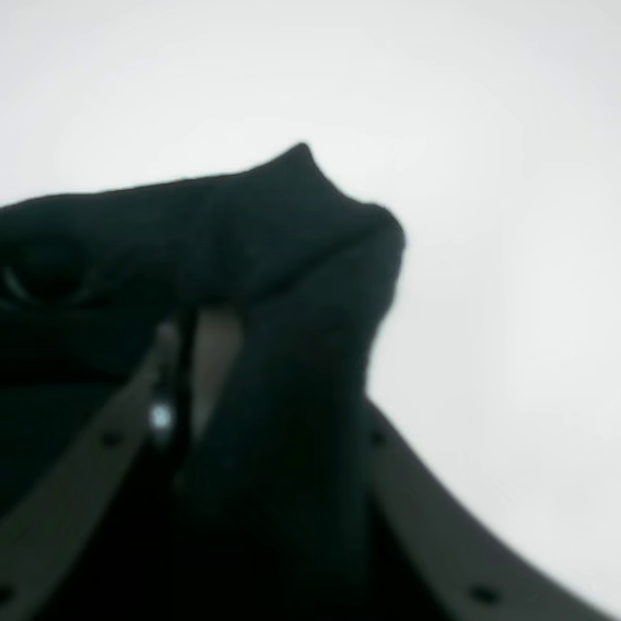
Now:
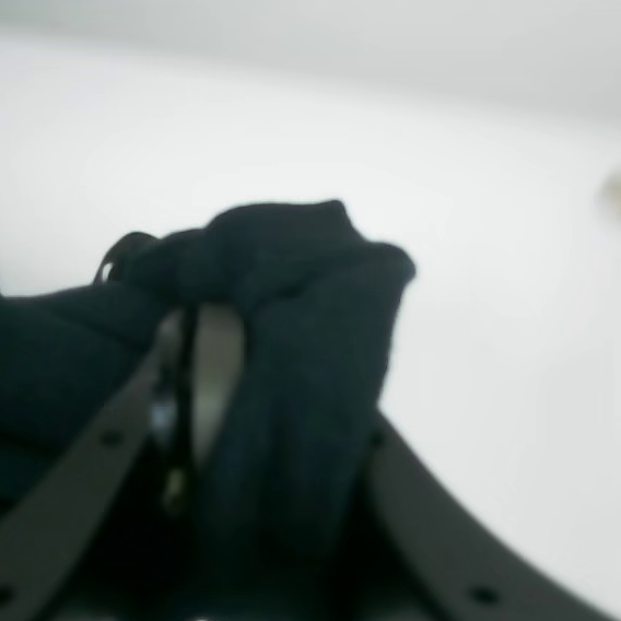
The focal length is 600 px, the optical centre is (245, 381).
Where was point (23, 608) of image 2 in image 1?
on the gripper
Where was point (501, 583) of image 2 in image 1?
on the gripper
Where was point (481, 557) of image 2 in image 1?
on the gripper
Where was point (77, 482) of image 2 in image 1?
on the gripper
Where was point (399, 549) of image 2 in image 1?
on the gripper
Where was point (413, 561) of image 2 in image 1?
on the gripper
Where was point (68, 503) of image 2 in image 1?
on the gripper
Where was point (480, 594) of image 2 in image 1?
on the gripper
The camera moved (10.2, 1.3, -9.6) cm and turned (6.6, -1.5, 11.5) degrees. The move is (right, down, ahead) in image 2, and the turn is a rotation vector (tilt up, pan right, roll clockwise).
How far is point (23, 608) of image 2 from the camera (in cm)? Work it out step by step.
In image 1: it moves with the camera, so can't triangulate
Estimated depth ≈ 6.0 cm
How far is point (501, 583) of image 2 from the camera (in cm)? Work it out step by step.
In image 1: it moves with the camera, so can't triangulate
Estimated depth ≈ 6.4 cm
